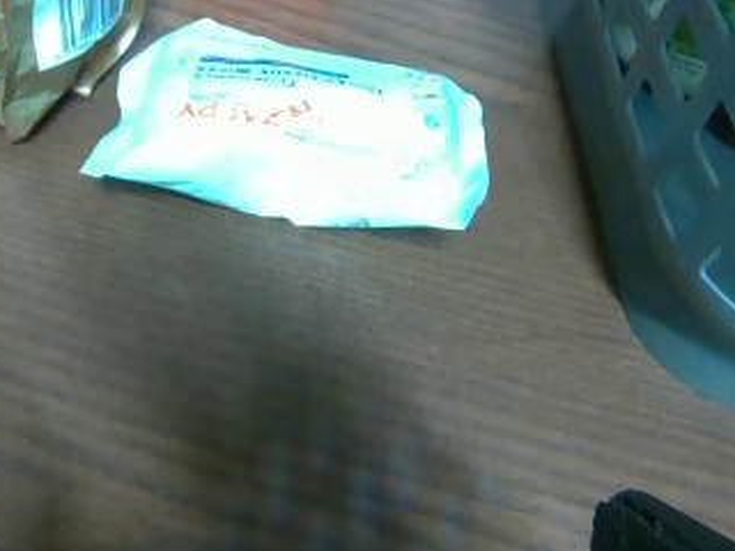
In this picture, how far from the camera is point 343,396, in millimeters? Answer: 220
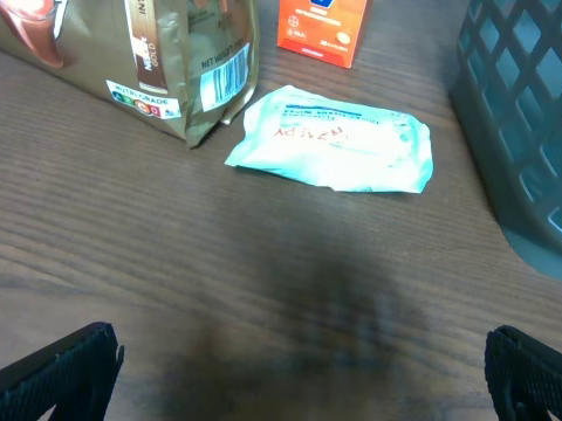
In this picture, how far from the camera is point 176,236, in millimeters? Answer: 222
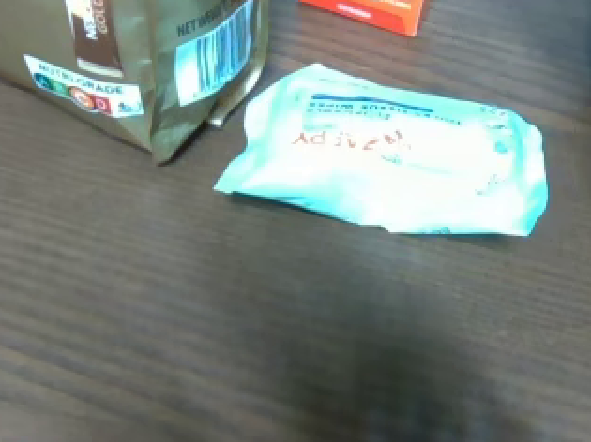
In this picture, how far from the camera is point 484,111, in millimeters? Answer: 254
